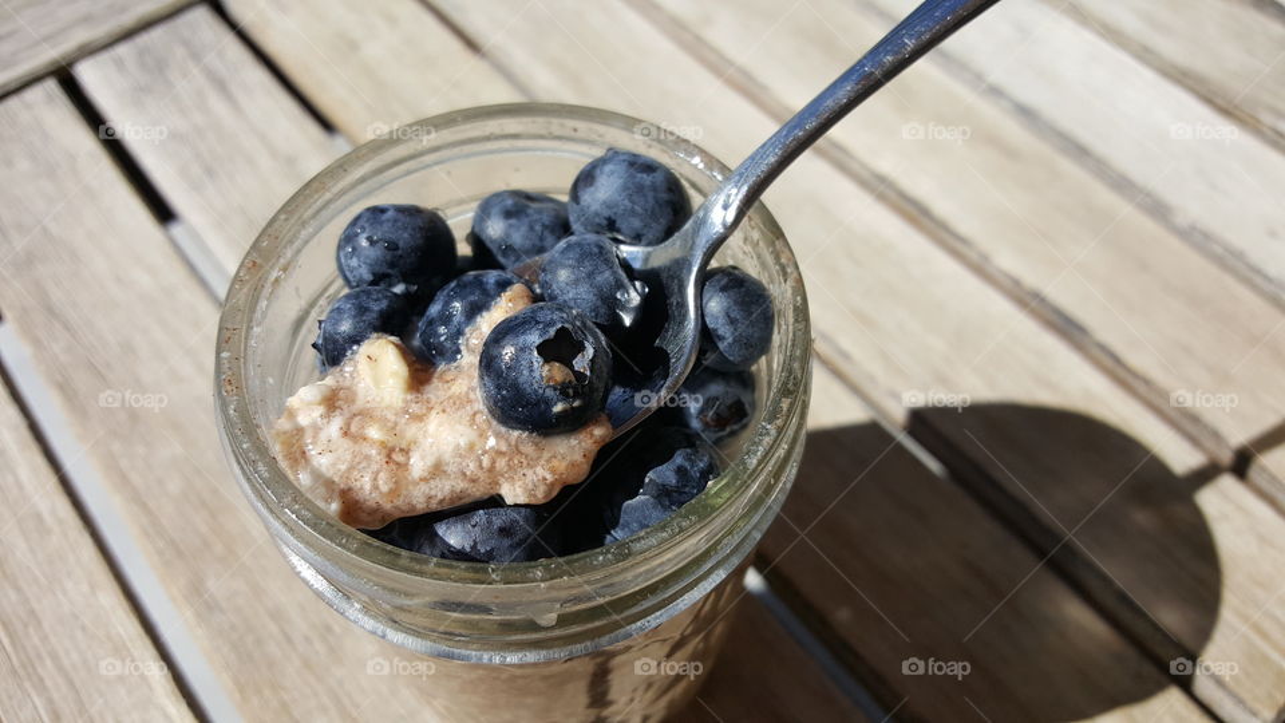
The breadth of the jar rim is about 7 centimetres.
The jar rim @ x=479, y=573 and the creamy oatmeal @ x=420, y=434 are 2 centimetres apart.
The estimated length of the creamy oatmeal @ x=420, y=434 is 4 centimetres.
The jar rim sits 18 centimetres from the camera.
